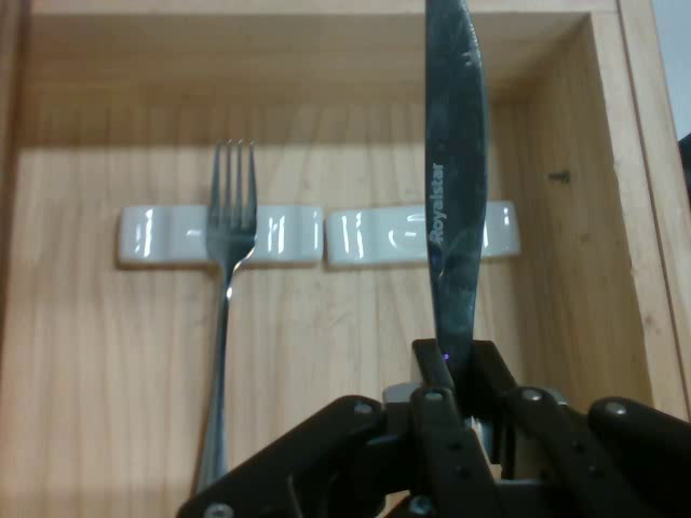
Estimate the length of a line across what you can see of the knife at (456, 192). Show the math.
True span ~ 1.6 cm
Opposite edges: (425, 192), (486, 192)
Apparent span = 486 - 425 = 61 px
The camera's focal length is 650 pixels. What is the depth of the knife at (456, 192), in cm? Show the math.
Depth = focal length * true span / apparent span = 650 * 1.6 / 61 = 17.0 cm
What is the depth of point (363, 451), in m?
0.128
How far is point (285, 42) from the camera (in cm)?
34.4
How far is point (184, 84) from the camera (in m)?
0.380
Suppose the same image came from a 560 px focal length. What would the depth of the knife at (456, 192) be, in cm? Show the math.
Depth = focal length * true span / apparent span = 560 * 1.6 / 61 = 14.7 cm
